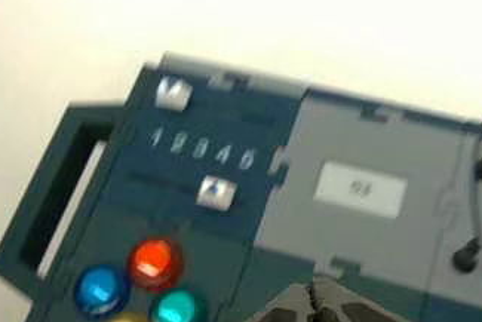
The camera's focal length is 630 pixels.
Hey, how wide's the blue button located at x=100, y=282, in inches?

Probably around 1.2 inches.

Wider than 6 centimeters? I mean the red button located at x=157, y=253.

No.

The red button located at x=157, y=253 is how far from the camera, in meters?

That's 0.353 meters.

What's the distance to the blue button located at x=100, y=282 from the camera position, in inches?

Roughly 13.7 inches from the viewpoint.

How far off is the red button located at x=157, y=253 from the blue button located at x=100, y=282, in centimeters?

It's about 3.5 centimeters.

